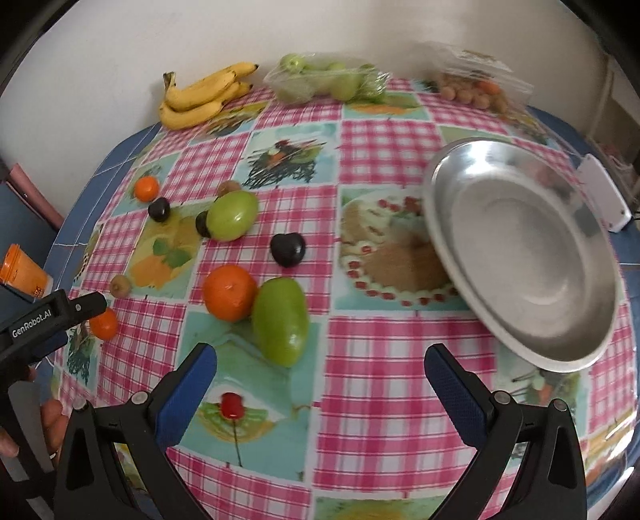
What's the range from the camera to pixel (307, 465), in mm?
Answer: 127 mm.
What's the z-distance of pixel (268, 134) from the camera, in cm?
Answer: 28.9 cm.
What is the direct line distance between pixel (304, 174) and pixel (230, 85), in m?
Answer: 0.301 m.
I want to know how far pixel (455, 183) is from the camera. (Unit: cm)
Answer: 20.2 cm.
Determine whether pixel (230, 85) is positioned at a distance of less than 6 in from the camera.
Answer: No.
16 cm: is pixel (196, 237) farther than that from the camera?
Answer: Yes.
